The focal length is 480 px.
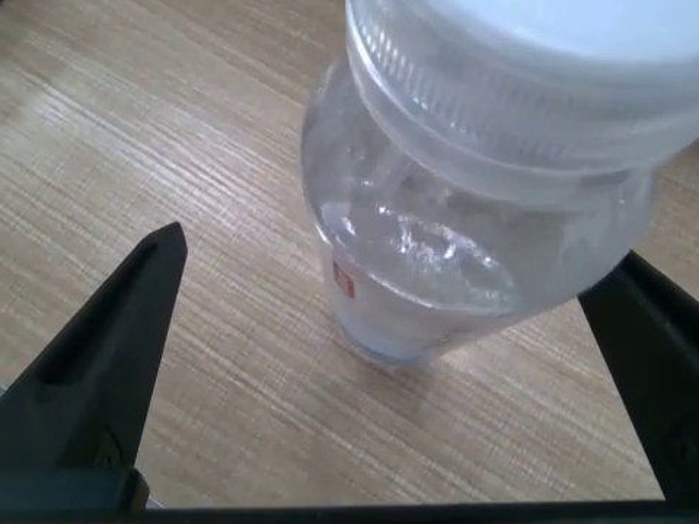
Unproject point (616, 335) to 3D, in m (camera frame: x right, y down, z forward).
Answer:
(0.054, 0.015, 0.099)

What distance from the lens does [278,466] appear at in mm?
183

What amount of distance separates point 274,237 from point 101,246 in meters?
0.077

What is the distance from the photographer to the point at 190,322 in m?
0.196

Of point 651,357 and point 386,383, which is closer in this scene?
point 651,357

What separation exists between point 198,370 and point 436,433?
0.322ft

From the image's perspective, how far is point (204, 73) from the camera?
9.22 inches

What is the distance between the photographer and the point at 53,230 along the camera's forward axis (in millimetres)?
207

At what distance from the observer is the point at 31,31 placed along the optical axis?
9.49 inches

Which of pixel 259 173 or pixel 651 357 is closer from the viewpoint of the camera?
pixel 651 357

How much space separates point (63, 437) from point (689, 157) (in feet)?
0.863

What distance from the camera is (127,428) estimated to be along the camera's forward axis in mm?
85

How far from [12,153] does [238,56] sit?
4.63 inches

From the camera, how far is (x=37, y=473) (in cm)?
6.1

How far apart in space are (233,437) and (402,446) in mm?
66

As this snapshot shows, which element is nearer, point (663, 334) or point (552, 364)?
point (663, 334)

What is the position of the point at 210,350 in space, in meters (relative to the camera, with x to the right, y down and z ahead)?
(-0.057, 0.036, 0.193)

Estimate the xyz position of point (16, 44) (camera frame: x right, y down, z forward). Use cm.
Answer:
(-17.3, -11.3, 23.8)

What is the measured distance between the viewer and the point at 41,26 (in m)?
0.242

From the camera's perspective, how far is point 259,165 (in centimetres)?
21.9

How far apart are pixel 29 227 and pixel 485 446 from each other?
0.216m
